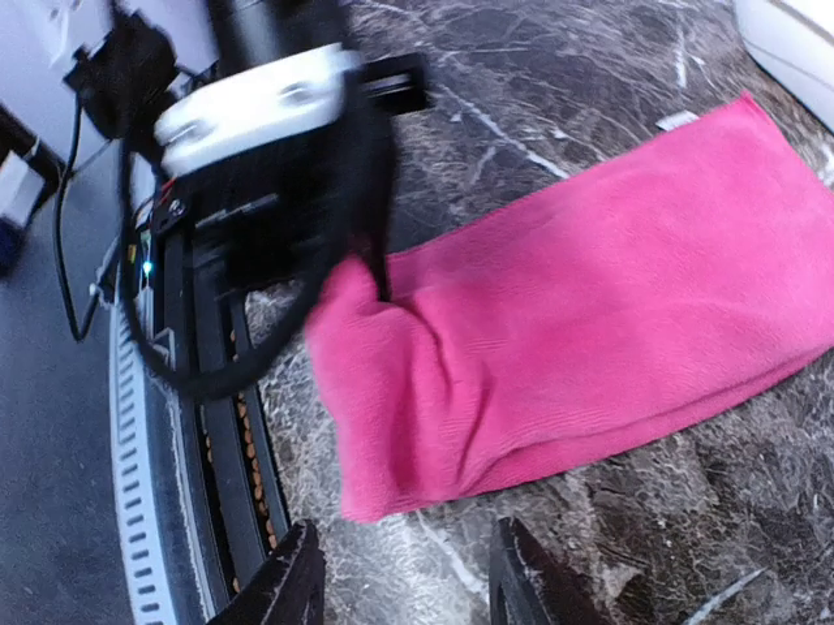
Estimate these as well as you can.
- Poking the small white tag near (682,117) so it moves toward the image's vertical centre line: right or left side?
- Right.
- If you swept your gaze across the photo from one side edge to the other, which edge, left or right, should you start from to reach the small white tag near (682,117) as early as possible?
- Right.
